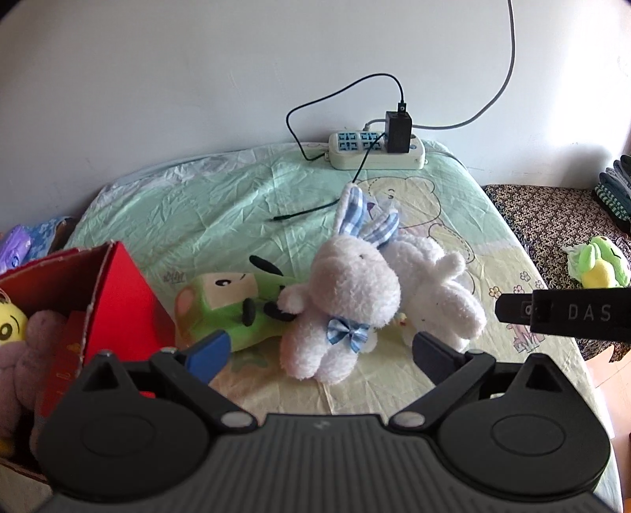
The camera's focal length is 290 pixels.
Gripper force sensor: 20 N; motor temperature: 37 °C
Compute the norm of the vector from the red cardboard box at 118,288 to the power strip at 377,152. 0.424 m
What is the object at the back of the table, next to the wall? A white power strip
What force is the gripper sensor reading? The gripper force sensor reads 20 N.
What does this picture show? A black gripper faces a cloth-covered table with several plush toys, a red box holding more toys on the left, and a power strip with cables near the wall.
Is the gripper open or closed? Open
